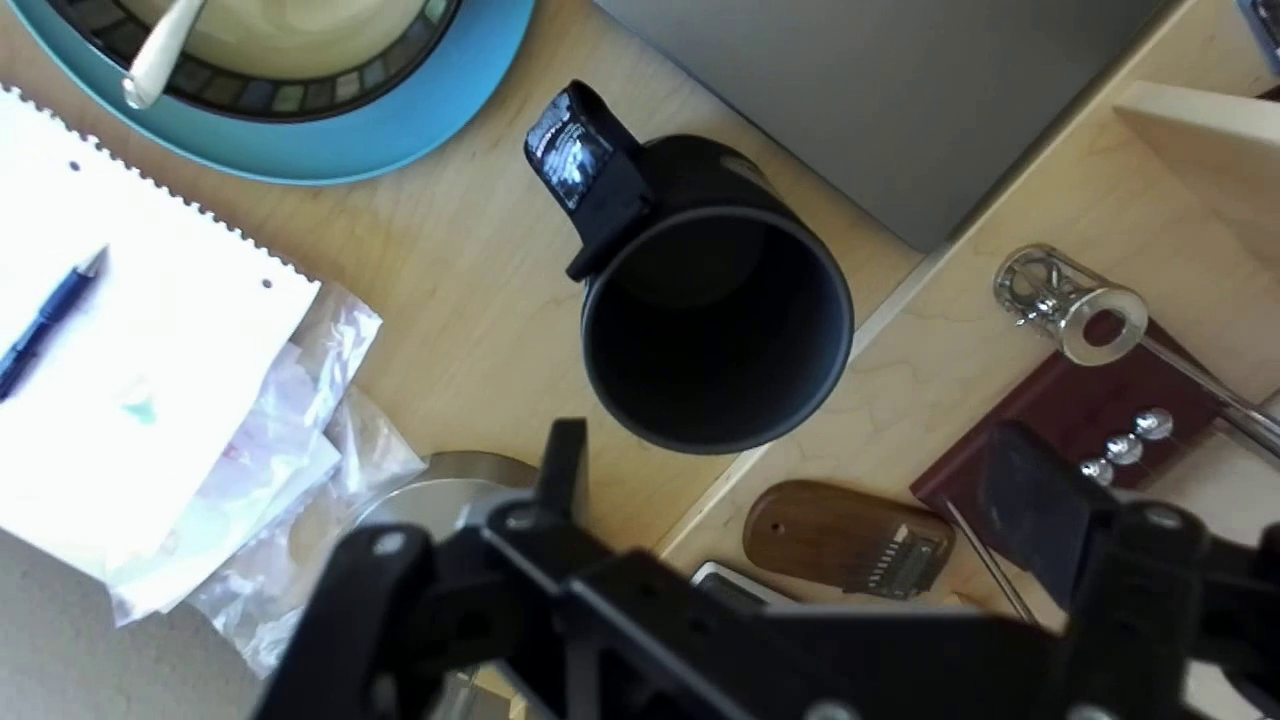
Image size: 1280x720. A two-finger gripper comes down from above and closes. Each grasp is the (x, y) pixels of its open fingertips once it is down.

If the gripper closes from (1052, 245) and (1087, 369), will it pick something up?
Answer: Yes

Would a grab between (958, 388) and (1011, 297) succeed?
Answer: No

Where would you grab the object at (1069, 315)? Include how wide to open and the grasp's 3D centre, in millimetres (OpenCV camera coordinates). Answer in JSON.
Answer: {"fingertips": [[1031, 355], [1109, 255]], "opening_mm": 66, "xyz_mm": [237, -31, 411]}

